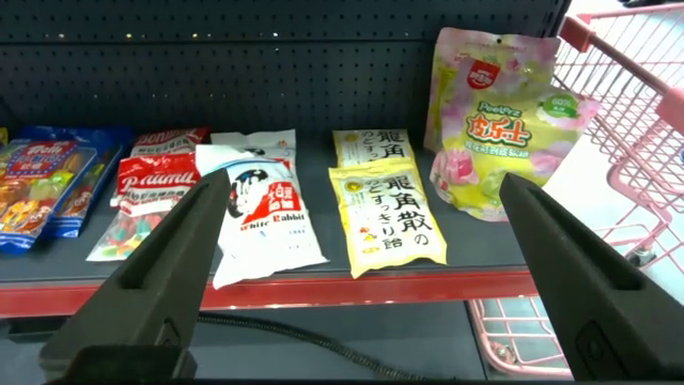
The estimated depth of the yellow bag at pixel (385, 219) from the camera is 0.45 m.
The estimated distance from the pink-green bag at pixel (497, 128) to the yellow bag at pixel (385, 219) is 0.17 m.
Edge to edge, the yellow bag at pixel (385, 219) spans 0.11 m.
